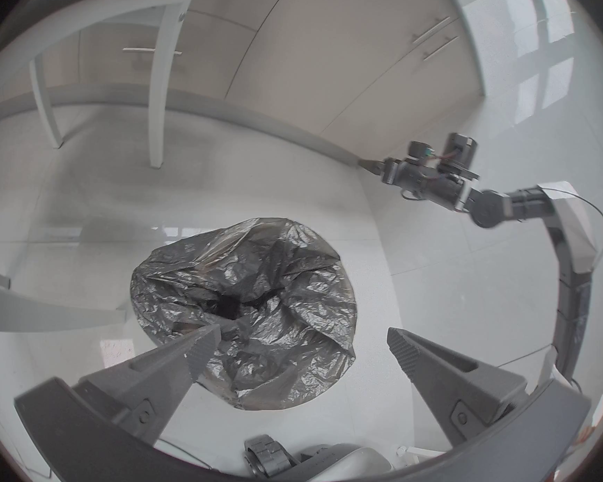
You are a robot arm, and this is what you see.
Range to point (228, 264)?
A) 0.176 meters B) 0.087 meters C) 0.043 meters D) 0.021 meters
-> A
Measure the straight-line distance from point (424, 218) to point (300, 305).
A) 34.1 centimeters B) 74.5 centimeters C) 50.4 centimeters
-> B
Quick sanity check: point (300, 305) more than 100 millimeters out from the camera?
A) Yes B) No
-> A
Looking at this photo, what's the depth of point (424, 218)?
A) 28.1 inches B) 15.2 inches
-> A
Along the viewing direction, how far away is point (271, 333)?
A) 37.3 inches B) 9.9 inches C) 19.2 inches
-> B
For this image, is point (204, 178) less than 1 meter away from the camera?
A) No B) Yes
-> B
